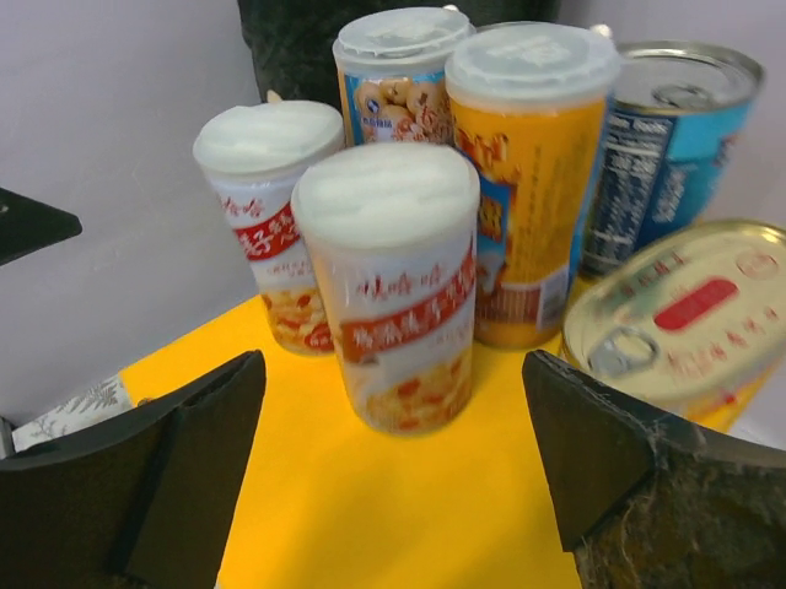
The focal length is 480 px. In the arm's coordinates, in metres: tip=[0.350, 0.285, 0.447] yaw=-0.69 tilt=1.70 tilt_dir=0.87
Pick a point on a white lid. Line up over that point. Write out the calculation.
White lid: at (377, 195)
Spot straight below the gripper: (417, 493)
Error right in the picture: about -0.002 m
Error up in the picture: about 0.044 m
Picture right, in the arm's axes = (cos(yaw), sin(yaw)) = (cos(-0.69), sin(-0.69)) = (0.771, -0.637)
Picture up, in the arm's axes = (-sin(yaw), cos(yaw)) = (0.637, 0.771)
Move = error right * picture right + error up * picture up = -0.002 * (0.771, -0.637) + 0.044 * (0.637, 0.771) = (0.026, 0.035) m
Target = tip + move = (0.350, 0.285) + (0.026, 0.035) = (0.376, 0.320) m
Distance to move = sqrt(0.026^2 + 0.035^2) = 0.044 m
Already lined up (within 0.02 m)? 0.044 >= 0.02, so no
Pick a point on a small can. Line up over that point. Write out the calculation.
Small can: at (680, 330)
Spot straight below the gripper: (417, 493)
Error right in the picture: about 0.121 m
Error up in the picture: about 0.050 m
Picture right, in the arm's axes = (cos(yaw), sin(yaw)) = (cos(-0.69), sin(-0.69)) = (0.771, -0.637)
Picture up, in the arm's axes = (-sin(yaw), cos(yaw)) = (0.637, 0.771)
Move = error right * picture right + error up * picture up = 0.121 * (0.771, -0.637) + 0.050 * (0.637, 0.771) = (0.125, -0.039) m
Target = tip + move = (0.350, 0.285) + (0.125, -0.039) = (0.475, 0.246) m
Distance to move = sqrt(0.125^2 + (-0.039)^2) = 0.131 m
Already lined up (within 0.02 m)? 0.131 >= 0.02, so no
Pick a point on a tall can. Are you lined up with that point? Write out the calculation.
Tall can: at (531, 85)
Spot straight below the gripper: (417, 493)
Error right in the picture: about 0.052 m
Error up in the picture: about 0.075 m
Picture right, in the arm's axes = (cos(yaw), sin(yaw)) = (cos(-0.69), sin(-0.69)) = (0.771, -0.637)
Picture up, in the arm's axes = (-sin(yaw), cos(yaw)) = (0.637, 0.771)
Move = error right * picture right + error up * picture up = 0.052 * (0.771, -0.637) + 0.075 * (0.637, 0.771) = (0.088, 0.025) m
Target = tip + move = (0.350, 0.285) + (0.088, 0.025) = (0.438, 0.310) m
Distance to move = sqrt(0.088^2 + 0.025^2) = 0.091 m
Lined up (within 0.02 m)? 0.091 >= 0.02, so no
